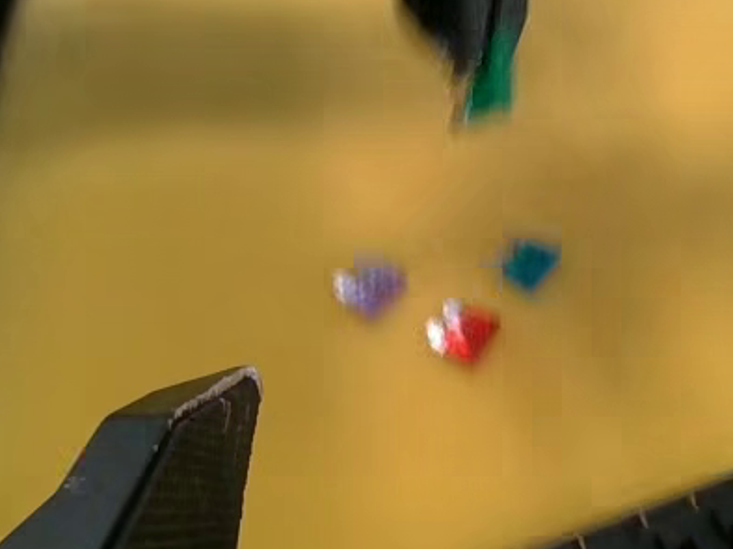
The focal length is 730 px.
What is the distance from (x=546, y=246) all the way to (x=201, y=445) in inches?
6.78

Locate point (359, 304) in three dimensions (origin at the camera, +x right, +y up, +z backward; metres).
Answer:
(-0.002, -0.010, -0.233)

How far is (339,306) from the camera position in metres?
0.236

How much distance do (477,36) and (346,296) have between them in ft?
0.332

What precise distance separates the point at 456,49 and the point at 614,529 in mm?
117

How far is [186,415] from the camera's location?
79 millimetres

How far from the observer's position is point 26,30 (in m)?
0.342

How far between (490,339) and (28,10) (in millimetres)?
268

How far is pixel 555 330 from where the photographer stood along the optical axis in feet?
0.723

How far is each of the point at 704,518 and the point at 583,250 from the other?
3.84 inches

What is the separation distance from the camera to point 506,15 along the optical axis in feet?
0.530

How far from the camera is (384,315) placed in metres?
0.232

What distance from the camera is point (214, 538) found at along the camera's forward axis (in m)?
0.084

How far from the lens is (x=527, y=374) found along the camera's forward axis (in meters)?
0.214

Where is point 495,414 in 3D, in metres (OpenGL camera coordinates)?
(0.038, -0.041, -0.209)

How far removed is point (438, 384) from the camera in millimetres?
217

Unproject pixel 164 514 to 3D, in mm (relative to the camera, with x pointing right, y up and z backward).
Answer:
(-19, -23, -71)

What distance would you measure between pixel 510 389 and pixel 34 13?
0.278m
